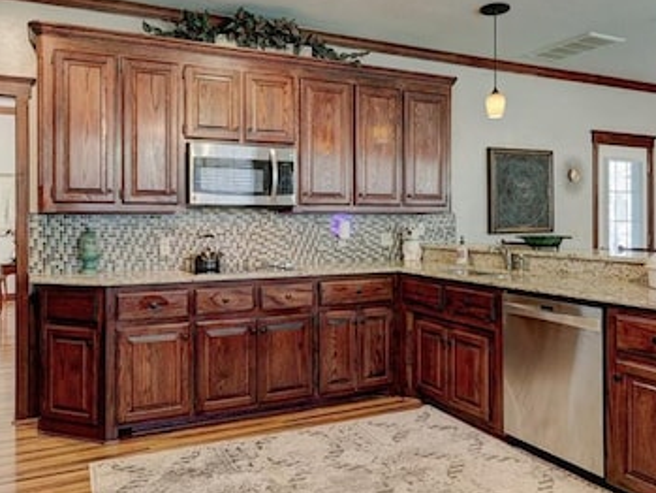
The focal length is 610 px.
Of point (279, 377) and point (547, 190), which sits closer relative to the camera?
point (279, 377)

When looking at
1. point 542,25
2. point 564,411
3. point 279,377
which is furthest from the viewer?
point 542,25

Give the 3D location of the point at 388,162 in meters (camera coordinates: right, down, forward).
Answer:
(0.48, -0.68, 4.90)

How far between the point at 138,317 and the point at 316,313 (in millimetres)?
1213

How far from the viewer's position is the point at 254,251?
470cm

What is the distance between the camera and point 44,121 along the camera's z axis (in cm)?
366

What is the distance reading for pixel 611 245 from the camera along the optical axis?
682 centimetres

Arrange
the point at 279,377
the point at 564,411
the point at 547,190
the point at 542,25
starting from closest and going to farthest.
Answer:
the point at 564,411
the point at 279,377
the point at 542,25
the point at 547,190

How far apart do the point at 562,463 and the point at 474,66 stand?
152 inches

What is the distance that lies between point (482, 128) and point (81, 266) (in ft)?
12.8

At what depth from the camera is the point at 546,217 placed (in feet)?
20.7

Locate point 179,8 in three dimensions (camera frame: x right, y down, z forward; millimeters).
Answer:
(-1083, -1730, 4299)

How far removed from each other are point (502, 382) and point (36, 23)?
11.7 feet

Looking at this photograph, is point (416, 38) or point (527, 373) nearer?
point (527, 373)

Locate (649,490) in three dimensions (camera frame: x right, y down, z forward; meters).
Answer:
(1.40, 1.06, 2.77)

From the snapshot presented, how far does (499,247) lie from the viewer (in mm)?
4445

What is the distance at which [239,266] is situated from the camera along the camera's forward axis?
463 cm

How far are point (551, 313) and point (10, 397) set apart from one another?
371cm

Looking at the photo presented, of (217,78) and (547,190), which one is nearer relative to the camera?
(217,78)

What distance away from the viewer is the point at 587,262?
149 inches

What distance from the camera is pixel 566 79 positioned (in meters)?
6.45

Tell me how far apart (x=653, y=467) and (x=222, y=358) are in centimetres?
239

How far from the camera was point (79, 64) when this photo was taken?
372 centimetres
